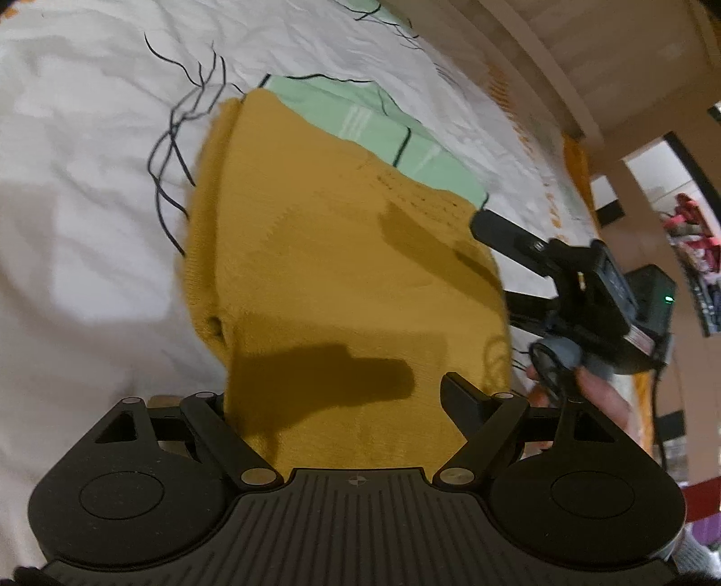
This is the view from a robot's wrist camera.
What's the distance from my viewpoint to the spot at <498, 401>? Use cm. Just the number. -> 9.6
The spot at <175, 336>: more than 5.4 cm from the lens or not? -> yep
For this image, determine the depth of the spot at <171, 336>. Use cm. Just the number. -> 11.2
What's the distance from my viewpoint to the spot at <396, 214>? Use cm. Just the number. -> 19.1
